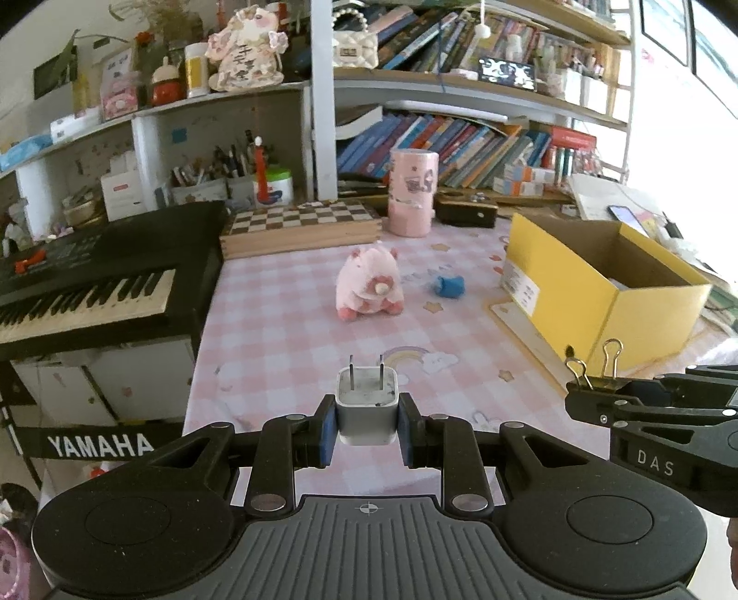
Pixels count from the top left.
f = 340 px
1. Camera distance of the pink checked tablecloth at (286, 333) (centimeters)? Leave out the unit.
40.2
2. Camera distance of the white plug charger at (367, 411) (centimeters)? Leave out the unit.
12.9
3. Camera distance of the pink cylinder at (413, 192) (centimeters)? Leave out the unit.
59.6
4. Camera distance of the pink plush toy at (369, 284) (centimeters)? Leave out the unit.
36.6
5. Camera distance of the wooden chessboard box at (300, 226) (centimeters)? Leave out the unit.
56.9
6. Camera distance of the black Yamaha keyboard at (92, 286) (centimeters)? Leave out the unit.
46.7
